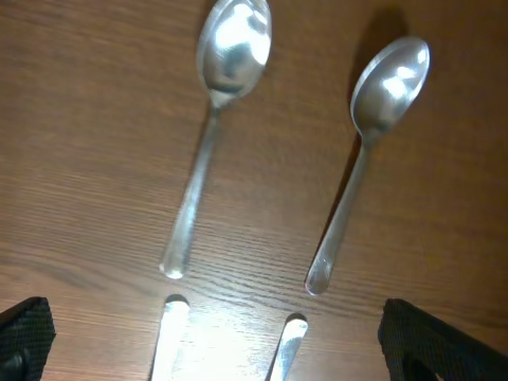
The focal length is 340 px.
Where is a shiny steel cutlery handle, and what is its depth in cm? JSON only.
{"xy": [177, 252], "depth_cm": 25.1}
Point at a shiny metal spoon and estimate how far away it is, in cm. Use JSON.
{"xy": [294, 331], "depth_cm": 27.9}
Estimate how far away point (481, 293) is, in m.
0.293
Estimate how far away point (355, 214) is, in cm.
26.1
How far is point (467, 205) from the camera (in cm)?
27.1
